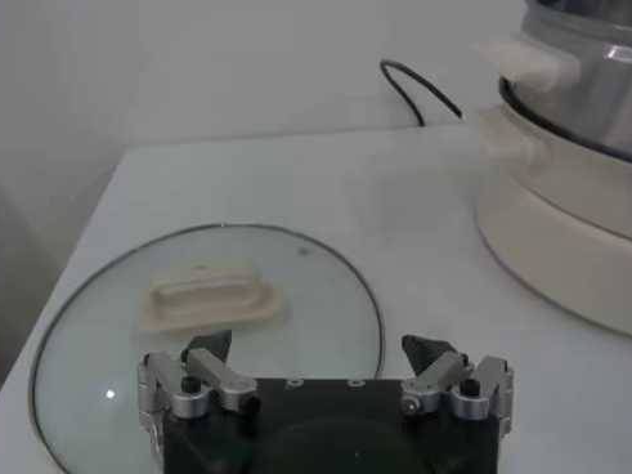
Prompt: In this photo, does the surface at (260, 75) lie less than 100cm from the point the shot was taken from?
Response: Yes.

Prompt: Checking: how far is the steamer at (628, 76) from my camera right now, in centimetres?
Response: Approximately 27.4cm.

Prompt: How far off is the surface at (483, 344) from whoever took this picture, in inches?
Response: Approximately 13.8in.

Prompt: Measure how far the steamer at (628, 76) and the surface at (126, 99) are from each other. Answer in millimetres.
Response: Approximately 572mm.

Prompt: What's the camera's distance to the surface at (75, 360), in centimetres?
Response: Approximately 32.6cm.

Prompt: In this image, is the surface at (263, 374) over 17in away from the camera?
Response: No.

